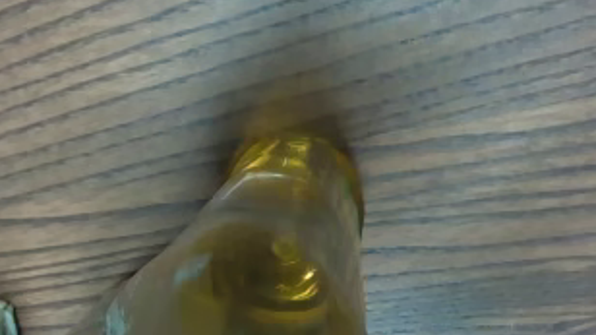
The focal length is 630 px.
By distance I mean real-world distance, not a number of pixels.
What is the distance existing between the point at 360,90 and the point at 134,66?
0.075 m

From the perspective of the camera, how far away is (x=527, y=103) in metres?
0.200

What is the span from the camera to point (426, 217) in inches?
8.23

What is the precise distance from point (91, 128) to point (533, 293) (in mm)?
158

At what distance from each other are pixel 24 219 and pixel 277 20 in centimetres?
11.4

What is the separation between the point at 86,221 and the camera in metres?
0.219

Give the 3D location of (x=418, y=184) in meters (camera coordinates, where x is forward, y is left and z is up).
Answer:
(0.207, -0.039, -0.006)

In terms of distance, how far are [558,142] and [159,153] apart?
130mm

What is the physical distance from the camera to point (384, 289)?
0.704 ft

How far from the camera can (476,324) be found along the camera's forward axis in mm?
214

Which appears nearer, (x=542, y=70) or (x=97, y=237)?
(x=542, y=70)

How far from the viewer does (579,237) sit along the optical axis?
0.206 metres

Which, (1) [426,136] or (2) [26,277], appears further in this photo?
(2) [26,277]

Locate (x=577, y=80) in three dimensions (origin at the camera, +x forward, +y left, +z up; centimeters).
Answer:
(19.8, -8.6, 2.7)

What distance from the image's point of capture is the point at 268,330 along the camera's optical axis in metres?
0.087

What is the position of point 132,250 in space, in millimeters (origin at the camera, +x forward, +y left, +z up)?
(219, 59, -29)

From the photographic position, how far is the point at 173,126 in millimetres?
210

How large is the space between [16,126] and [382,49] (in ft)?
0.419

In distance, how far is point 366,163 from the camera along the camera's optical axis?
20.7cm
